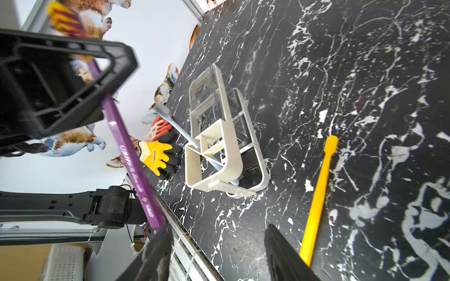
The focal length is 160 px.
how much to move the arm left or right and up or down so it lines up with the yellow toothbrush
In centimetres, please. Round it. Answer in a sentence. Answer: Pointing the fingers straight at the yellow toothbrush calls for a shift of 11 centimeters to the right and 11 centimeters down.
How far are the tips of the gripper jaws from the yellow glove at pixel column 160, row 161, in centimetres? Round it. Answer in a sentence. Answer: The Euclidean distance from the gripper fingertips to the yellow glove at pixel column 160, row 161 is 43 centimeters.
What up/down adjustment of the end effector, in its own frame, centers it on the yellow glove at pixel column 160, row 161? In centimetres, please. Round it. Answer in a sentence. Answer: The TCP, moving up or down in the tool frame to center on the yellow glove at pixel column 160, row 161, needs to go 18 centimeters down.
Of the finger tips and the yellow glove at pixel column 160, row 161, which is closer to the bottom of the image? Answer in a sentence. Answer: The finger tips are nearer the bottom of the image than the yellow glove at pixel column 160, row 161.
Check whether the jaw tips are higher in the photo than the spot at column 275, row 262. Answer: Yes.
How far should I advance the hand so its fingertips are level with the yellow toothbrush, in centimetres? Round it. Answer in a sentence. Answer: Along the gripper's pointing direction, the yellow toothbrush lies ahead of the fingertips by 6 centimeters.
